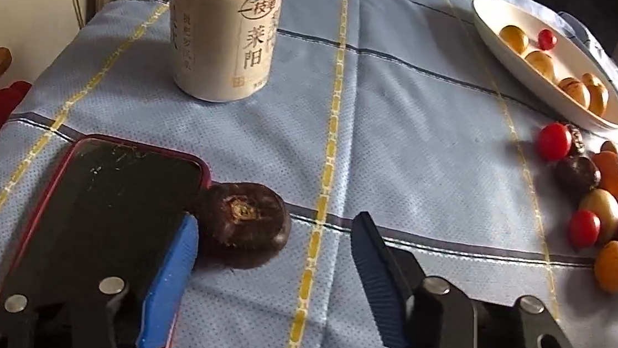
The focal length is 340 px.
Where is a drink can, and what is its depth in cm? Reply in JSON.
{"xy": [223, 20], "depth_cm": 16.5}
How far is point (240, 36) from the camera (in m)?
0.175
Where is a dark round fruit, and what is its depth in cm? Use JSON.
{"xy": [245, 223], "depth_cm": 12.5}
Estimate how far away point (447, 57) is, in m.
0.296
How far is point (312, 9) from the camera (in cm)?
31.4
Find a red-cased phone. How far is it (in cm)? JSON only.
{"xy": [113, 203], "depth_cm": 14.4}
